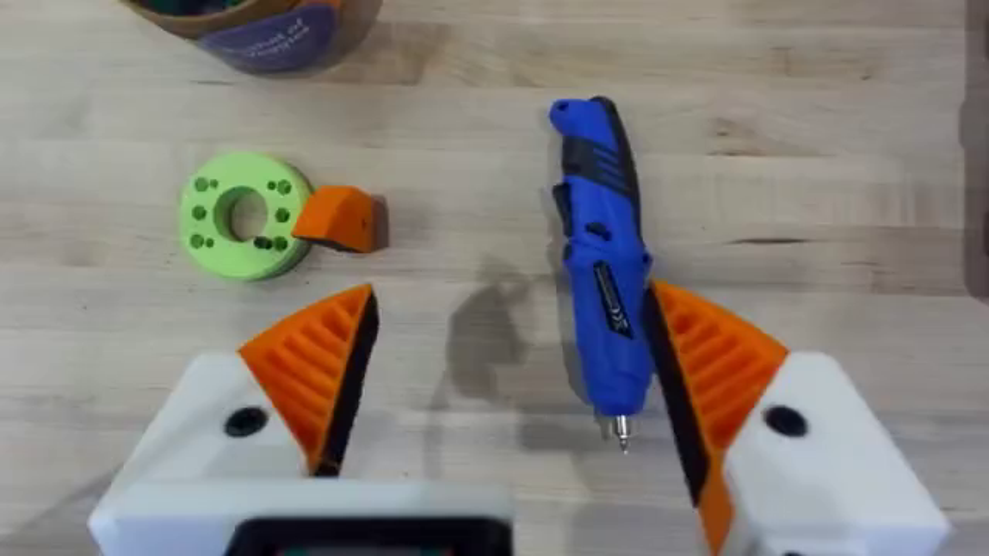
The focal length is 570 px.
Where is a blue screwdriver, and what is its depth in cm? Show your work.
Pixel: (595, 195)
Opposite edges: (582, 101), (632, 413)
Apparent size = sqrt((632 - 582)^2 + (413 - 101)^2) = 316 px
Real size: about 19.8 cm
Depth = focal length * real size / apparent size = 570 * 19.8 / 316 = 35.7 cm
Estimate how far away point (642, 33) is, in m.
0.397
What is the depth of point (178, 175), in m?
0.406
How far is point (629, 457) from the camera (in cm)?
37.8
